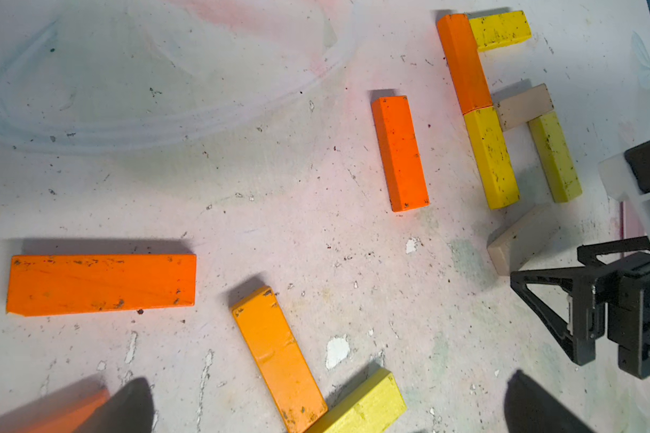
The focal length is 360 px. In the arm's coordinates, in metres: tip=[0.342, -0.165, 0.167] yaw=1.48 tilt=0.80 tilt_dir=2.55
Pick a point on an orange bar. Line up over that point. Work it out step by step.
Orange bar: at (463, 61)
Spot straight below the gripper: (223, 308)
Gap right in the picture ≈ 0.204 m
Gap up in the picture ≈ 0.197 m
Picture right, in the arm's axes = (cos(yaw), sin(yaw)) = (cos(1.48), sin(1.48)) = (0.091, 0.996)
Picture up, in the arm's axes = (-sin(yaw), cos(yaw)) = (-0.996, 0.091)
Move = gap right × picture right + gap up × picture up = 0.204 × (0.091, 0.996) + 0.197 × (-0.996, 0.091) = (-0.178, 0.221) m
Goal = tip + move = (0.342, -0.165) + (-0.178, 0.221) = (0.164, 0.056) m
Length of the move = √((-0.178)² + 0.221²) = 0.284 m
Lined up before the move (within 0.02 m)? 0.284 ≥ 0.02, so no
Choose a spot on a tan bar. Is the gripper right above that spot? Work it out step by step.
Tan bar: at (525, 107)
Spot straight below the gripper: (223, 308)
Gap right in the picture ≈ 0.287 m
Gap up in the picture ≈ 0.170 m
Picture right, in the arm's axes = (cos(yaw), sin(yaw)) = (cos(1.48), sin(1.48)) = (0.091, 0.996)
Picture up, in the arm's axes = (-sin(yaw), cos(yaw)) = (-0.996, 0.091)
Move = gap right × picture right + gap up × picture up = 0.287 × (0.091, 0.996) + 0.170 × (-0.996, 0.091) = (-0.143, 0.301) m
Goal = tip + move = (0.342, -0.165) + (-0.143, 0.301) = (0.199, 0.136) m
Length of the move = √((-0.143)² + 0.301²) = 0.333 m
Lined up (within 0.02 m)? 0.333 ≥ 0.02, so no
